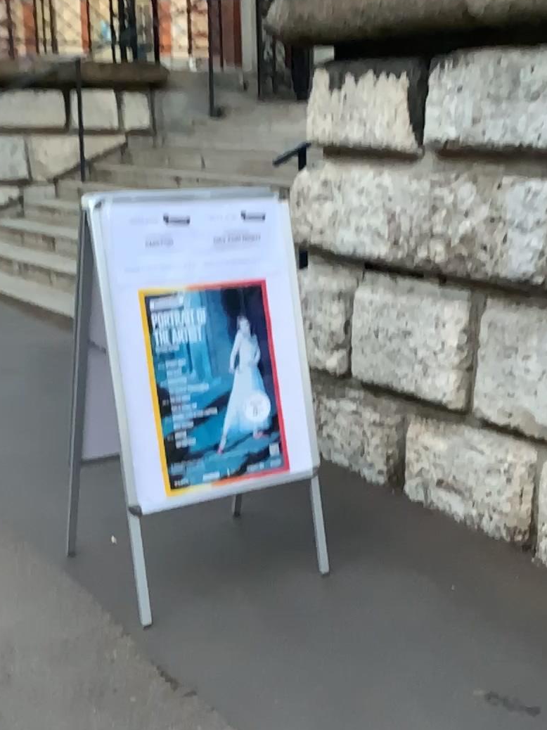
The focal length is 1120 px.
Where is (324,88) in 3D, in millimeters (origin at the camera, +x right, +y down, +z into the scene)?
(206, -1107, 4486)

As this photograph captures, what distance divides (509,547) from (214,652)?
1.17 metres

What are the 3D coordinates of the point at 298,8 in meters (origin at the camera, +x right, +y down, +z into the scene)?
(0.09, -1.32, 4.15)

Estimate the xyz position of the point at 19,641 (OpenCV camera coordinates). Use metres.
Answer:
(-0.68, 0.75, 3.08)

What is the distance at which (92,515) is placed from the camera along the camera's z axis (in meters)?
3.94

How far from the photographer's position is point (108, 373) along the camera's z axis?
3.18 meters

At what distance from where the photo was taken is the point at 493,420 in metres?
3.70

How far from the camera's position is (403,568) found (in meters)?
3.50

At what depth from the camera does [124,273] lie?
10.4 ft

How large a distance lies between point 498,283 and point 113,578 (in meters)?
1.54

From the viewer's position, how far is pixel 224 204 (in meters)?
3.31

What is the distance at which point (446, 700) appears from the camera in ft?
9.02

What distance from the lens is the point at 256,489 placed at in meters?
3.60

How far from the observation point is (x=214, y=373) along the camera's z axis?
3279 millimetres
